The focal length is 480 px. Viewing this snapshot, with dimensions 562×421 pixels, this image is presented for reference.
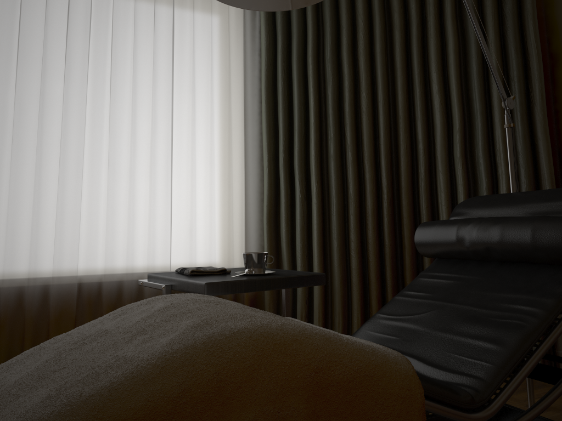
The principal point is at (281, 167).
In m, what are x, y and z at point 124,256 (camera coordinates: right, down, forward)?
(-0.80, 0.46, 2.49)

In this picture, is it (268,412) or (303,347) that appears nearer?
(268,412)

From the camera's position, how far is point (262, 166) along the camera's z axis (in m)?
2.91

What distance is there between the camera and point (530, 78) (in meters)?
2.44

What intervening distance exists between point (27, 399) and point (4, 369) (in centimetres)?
33

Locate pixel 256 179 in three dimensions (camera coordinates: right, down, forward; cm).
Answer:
(-15, 7, 288)

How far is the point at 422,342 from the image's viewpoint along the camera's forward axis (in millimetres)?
1332

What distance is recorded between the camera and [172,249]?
2623 millimetres

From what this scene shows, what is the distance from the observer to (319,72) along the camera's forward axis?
2.82 meters

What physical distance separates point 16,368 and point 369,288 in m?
1.86

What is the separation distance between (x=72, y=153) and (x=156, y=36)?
31.3 inches

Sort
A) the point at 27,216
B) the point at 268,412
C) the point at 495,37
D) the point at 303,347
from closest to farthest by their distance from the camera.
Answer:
the point at 268,412 → the point at 303,347 → the point at 27,216 → the point at 495,37

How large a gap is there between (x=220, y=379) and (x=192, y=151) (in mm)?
2017

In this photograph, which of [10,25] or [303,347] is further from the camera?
[10,25]

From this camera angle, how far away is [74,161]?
2.43m

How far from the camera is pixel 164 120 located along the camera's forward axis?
2.67 m

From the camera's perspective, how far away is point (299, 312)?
102 inches

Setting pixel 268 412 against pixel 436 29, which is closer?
pixel 268 412

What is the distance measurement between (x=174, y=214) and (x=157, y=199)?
13cm

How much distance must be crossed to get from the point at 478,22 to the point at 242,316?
2227 millimetres

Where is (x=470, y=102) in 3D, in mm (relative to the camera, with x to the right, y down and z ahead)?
(992, -339, 2536)

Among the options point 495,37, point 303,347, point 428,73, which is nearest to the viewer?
point 303,347

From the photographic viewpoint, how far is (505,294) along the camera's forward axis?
1340mm
